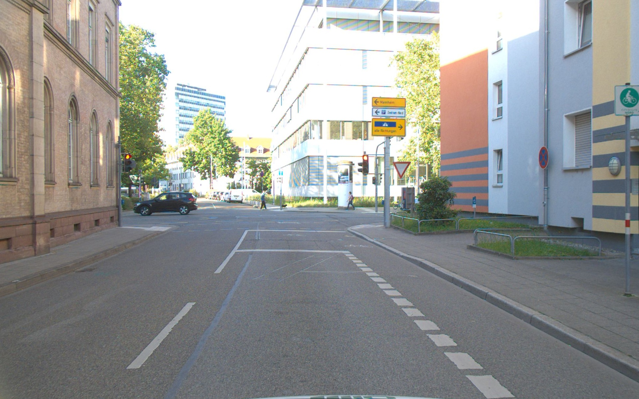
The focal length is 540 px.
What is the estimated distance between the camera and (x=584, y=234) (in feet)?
43.8

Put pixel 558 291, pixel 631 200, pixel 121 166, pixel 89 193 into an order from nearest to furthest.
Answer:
pixel 558 291, pixel 631 200, pixel 89 193, pixel 121 166

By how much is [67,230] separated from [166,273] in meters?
7.66

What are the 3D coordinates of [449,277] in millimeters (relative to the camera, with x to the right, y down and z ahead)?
(2395, 1489, 10284)

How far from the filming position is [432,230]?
19707 mm

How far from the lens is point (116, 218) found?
24684 mm

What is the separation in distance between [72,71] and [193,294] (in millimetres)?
12517

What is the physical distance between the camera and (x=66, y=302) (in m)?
8.17

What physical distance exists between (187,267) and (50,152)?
6.72m

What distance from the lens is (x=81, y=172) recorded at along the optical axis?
1873 centimetres

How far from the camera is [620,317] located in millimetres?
6414

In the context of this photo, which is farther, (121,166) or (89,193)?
(121,166)

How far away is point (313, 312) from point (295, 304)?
1.74 feet

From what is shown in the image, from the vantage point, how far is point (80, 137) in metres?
18.7

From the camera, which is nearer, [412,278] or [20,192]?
[412,278]

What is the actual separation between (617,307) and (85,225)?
1708 cm

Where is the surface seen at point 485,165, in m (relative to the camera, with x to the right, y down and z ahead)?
(7.28, -1.34, 24.43)

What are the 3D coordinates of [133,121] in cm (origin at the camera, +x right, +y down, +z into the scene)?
(-1552, -576, 4351)

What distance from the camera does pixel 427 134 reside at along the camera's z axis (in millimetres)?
44108

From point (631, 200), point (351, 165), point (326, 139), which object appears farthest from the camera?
point (326, 139)

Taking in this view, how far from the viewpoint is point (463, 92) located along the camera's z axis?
87.2 ft

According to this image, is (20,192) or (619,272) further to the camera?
(20,192)

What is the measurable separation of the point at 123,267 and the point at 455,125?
19553mm
